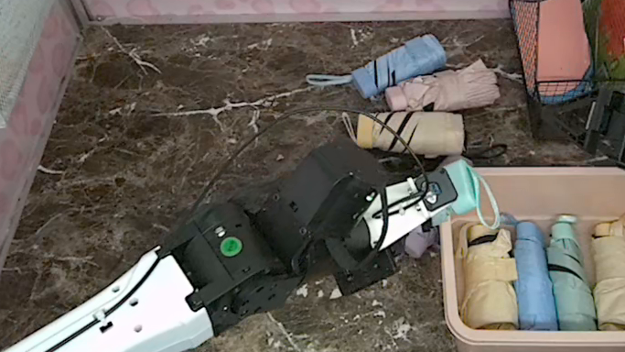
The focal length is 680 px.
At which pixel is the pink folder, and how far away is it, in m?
(566, 44), 1.143 m
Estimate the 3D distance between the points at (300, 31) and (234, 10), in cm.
14.4
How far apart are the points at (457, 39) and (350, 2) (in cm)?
20.7
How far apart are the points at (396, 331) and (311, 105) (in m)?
0.386
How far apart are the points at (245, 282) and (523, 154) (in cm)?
65.6
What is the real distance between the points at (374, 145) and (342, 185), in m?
0.477
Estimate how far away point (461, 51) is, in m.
1.186
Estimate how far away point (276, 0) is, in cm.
125.3
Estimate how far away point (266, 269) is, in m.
0.488
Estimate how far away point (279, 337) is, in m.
0.876
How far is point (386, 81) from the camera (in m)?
1.110
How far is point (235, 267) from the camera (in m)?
0.483
